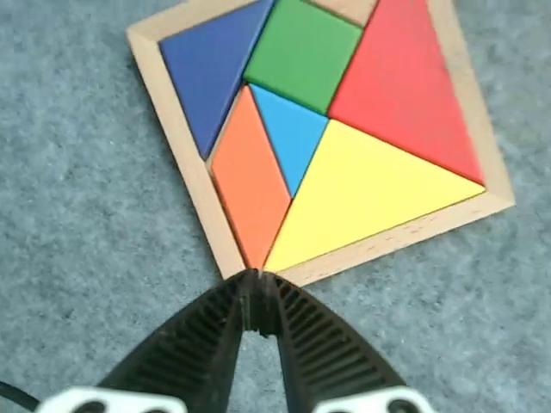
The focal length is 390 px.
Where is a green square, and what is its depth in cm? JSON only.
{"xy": [301, 52], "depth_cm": 14.9}
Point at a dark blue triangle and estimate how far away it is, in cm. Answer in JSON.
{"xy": [207, 69], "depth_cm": 15.1}
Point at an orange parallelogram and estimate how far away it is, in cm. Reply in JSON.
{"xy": [250, 185], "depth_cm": 15.4}
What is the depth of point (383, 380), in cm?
8.2
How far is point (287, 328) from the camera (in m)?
0.098
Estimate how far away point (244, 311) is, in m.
0.111
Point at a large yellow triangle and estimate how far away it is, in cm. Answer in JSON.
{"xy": [370, 188], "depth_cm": 15.3}
